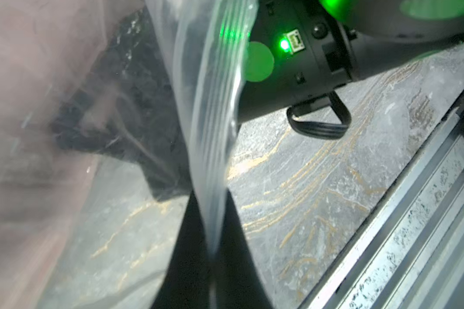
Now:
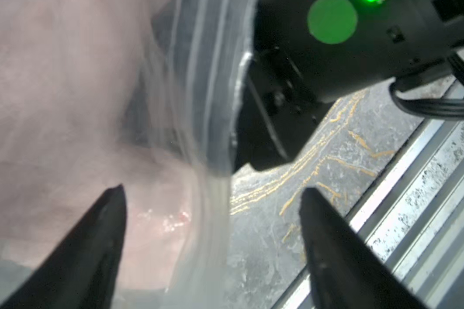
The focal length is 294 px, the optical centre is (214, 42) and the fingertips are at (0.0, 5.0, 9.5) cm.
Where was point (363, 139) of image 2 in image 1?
[359, 175]
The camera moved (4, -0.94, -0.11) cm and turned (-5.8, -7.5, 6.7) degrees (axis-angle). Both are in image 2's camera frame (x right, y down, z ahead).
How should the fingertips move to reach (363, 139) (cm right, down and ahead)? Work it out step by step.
Match in image 1: (359, 175)
Lens distortion: small
Corrected for the turn = (359, 175) rotated by (5.8, 7.5, -6.7) degrees = (417, 129)
Disparity in x = 417 - 363 = 54 px
Pixels from centre = 417 - 214 = 203 px
Depth = (focal length · move right - pixels from centre · move ahead) / disparity = (294 · 4 - 203 · (-0.11)) / 54 = (1176 - (-22.33)) / 54 = 1198.33 / 54 = 22.2 cm
Right of the camera ≈ 11.3 cm
Down from the camera ≈ 6.9 cm
From the fingertips = (right, down, depth) - fingertips = (11.3, 6.9, 22.2) - (0.0, 5.0, 9.5) = (11.3, 1.9, 12.7) cm
Between the fingers? no
